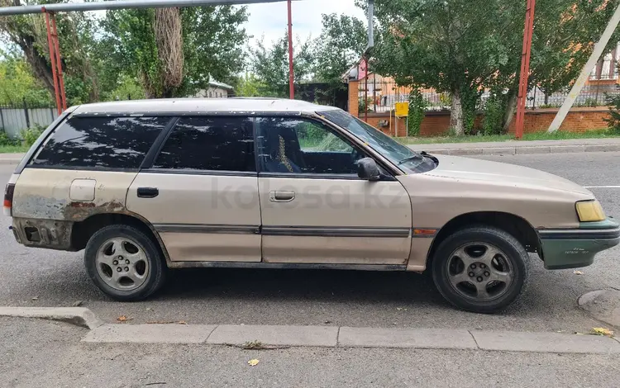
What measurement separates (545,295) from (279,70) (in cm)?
1943

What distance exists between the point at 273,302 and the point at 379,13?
49.4 ft

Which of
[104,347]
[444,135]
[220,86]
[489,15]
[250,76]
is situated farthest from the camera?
[220,86]

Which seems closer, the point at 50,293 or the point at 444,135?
the point at 50,293

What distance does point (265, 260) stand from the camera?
3887mm

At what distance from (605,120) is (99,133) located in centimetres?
1786

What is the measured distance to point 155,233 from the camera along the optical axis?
12.8ft

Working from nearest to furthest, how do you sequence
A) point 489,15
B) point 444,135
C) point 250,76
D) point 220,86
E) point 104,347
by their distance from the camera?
point 104,347, point 489,15, point 444,135, point 250,76, point 220,86

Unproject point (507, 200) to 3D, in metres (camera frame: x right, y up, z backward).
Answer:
(1.52, -0.05, -3.48)

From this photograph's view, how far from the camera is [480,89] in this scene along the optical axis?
18.0 m

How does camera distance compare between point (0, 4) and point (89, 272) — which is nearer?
point (89, 272)

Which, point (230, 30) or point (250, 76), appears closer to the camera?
point (230, 30)

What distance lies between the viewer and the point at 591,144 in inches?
531

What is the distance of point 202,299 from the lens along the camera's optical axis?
13.6ft

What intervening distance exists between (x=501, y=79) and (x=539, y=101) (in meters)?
2.31

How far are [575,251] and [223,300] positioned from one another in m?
2.95

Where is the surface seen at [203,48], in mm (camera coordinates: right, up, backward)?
(-4995, 6861, -21266)

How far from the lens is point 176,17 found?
620 inches

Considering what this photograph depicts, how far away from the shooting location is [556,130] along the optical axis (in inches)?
661

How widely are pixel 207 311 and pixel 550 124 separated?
56.4 feet

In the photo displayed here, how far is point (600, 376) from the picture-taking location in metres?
2.74

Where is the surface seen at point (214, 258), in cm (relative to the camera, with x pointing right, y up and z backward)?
(-83, -57, -394)

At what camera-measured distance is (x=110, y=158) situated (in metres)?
4.00
